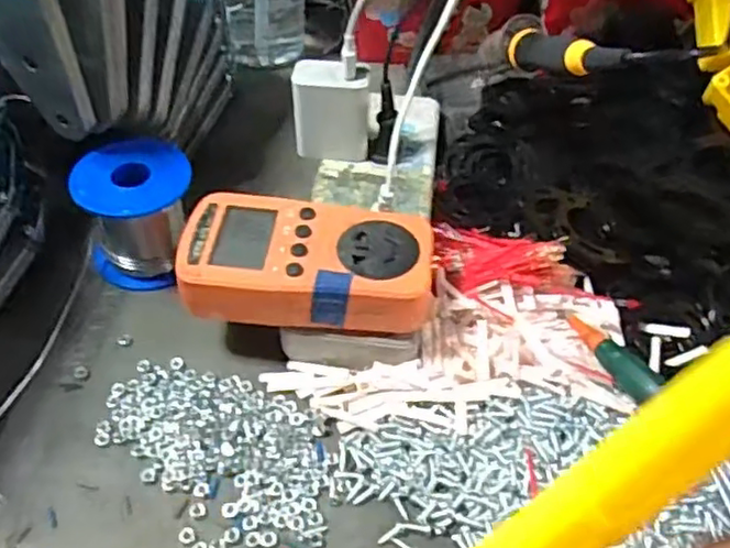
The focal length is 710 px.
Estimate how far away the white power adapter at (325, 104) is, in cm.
46.2
